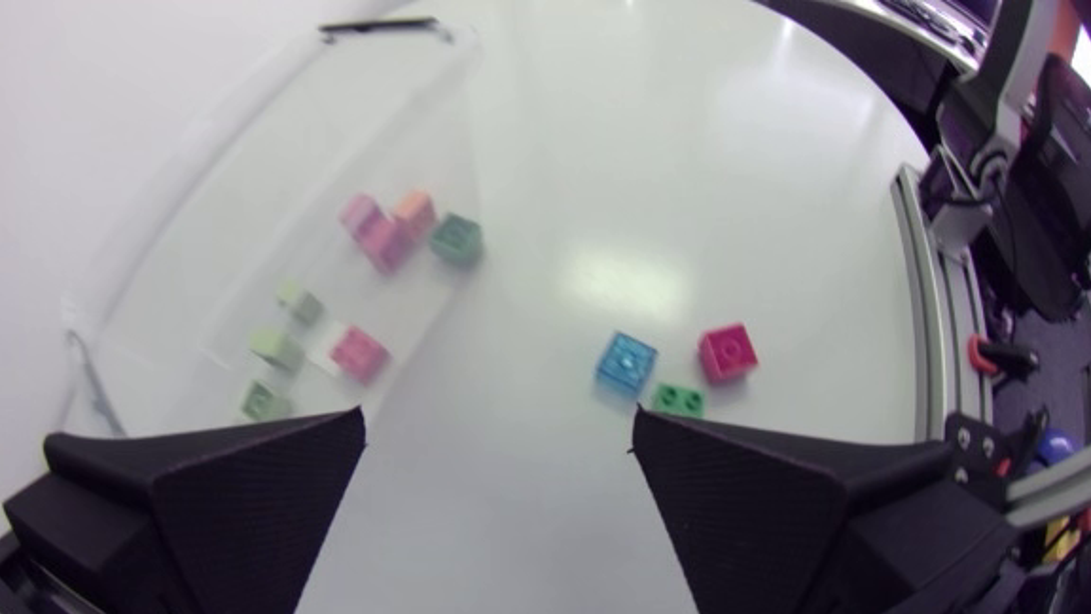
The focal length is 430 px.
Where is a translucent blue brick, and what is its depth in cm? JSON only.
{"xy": [625, 362], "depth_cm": 26.6}
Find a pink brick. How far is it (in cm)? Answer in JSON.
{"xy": [728, 351], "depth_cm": 25.7}
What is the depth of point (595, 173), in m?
0.37
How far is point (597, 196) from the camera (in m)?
0.36
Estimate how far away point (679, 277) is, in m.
0.31
